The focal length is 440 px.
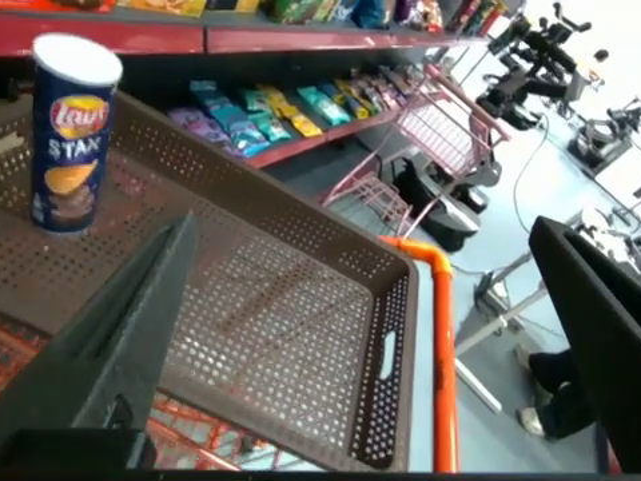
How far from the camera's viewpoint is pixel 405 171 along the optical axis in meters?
2.211

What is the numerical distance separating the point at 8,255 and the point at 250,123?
0.841 m

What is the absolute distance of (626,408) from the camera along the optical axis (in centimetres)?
8.3

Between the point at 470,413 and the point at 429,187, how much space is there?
101.9 cm

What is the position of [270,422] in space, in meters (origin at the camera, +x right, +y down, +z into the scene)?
(-0.046, 0.165, 0.404)

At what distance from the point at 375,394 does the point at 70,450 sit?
1.608ft

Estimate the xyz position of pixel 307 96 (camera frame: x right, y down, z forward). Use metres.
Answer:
(-0.045, -0.481, 1.480)

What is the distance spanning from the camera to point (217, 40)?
0.757 meters

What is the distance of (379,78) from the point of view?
6.227ft

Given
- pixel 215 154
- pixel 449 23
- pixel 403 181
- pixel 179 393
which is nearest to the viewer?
pixel 179 393

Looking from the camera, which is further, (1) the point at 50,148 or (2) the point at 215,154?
(2) the point at 215,154

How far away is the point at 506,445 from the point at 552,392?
419mm

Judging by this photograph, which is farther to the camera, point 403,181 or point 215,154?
point 403,181

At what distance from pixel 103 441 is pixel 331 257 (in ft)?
2.027

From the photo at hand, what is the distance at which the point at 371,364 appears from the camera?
22.43 inches

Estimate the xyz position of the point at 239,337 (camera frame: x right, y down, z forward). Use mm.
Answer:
(-97, 115, 530)

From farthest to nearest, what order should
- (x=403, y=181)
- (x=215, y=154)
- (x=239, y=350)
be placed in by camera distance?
(x=403, y=181), (x=215, y=154), (x=239, y=350)

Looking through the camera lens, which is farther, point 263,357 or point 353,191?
point 353,191

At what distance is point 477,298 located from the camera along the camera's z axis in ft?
7.538

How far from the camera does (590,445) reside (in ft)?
6.748

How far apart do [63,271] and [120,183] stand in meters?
0.156

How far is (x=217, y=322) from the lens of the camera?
527 mm

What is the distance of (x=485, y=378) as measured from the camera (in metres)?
1.947
